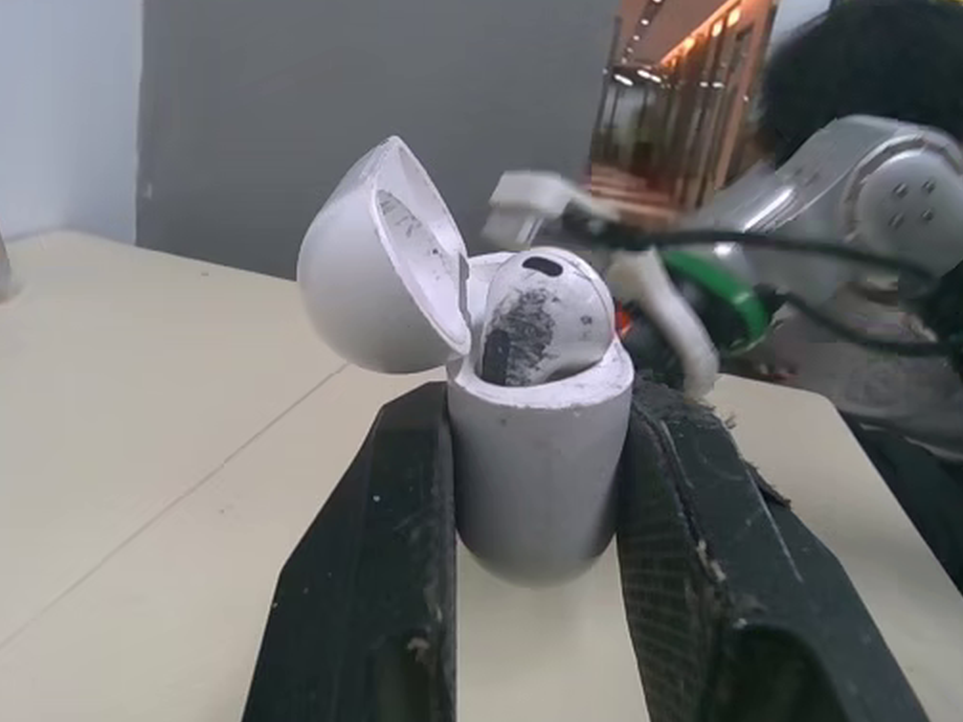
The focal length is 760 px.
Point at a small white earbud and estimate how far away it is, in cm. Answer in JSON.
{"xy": [548, 328], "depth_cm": 7.7}
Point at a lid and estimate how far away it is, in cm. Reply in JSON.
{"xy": [381, 255], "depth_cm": 7.2}
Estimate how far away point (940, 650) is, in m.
0.329
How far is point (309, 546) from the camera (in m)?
0.066
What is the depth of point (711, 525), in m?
0.064
